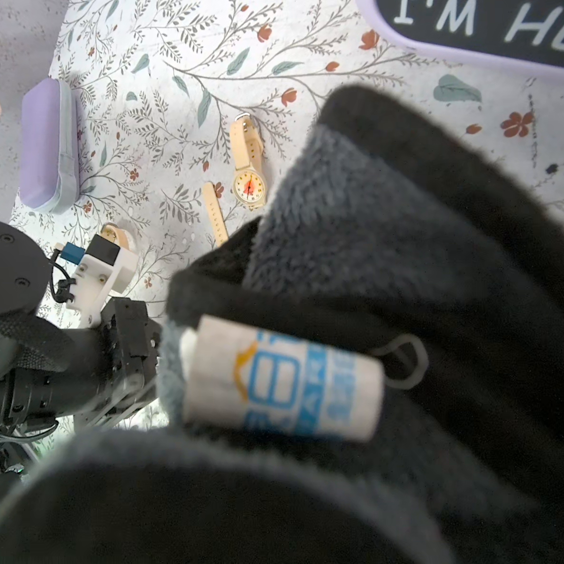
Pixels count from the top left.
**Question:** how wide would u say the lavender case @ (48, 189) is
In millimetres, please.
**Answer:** 71 mm.

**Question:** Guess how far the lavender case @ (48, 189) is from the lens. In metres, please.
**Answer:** 0.407 m.

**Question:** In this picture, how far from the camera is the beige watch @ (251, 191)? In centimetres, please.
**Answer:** 29.1 cm.

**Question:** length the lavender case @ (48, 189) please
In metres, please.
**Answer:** 0.179 m.

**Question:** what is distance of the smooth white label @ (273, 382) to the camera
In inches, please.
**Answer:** 2.3 in.

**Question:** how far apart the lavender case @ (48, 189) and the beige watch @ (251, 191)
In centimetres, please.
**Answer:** 28.1 cm.

